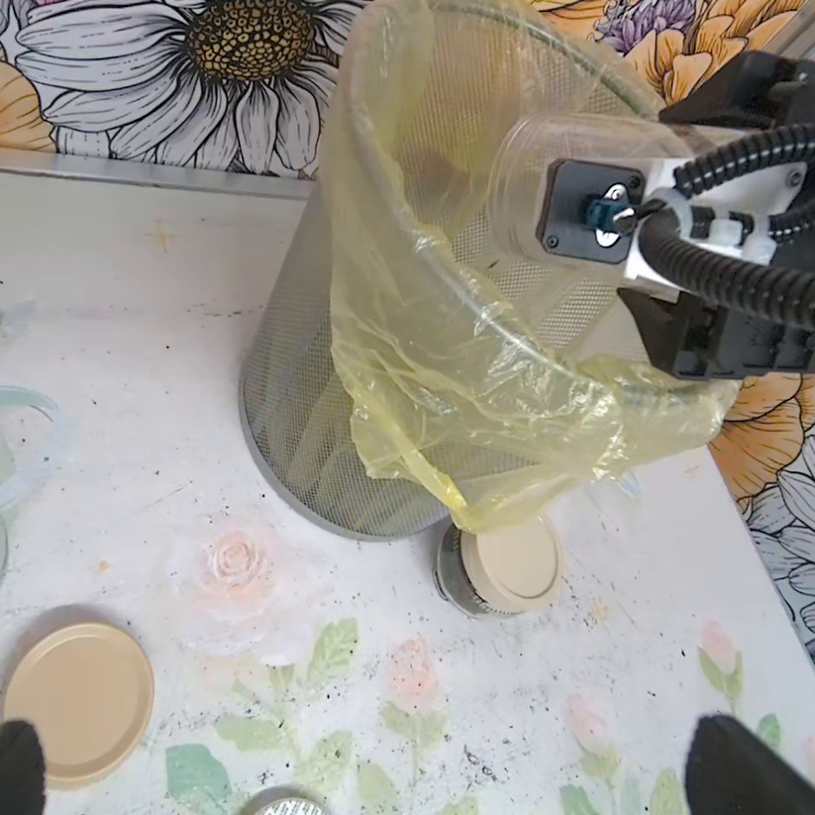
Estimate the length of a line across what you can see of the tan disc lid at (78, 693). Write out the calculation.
True size: about 7.9 cm
Opposite edges: (42, 639), (123, 760)
Apparent size = sqrt((123 - 42)^2 + (760 - 639)^2) = 146 px
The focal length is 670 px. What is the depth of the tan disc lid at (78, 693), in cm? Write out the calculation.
Depth = focal length * true size / apparent size = 670 * 7.9 / 146 = 36.3 cm
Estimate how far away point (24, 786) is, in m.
0.091
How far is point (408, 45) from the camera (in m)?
0.365
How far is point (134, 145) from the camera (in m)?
0.594
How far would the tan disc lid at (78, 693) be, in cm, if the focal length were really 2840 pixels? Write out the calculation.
Depth = focal length * true size / apparent size = 2840 * 7.9 / 146 = 153.7 cm
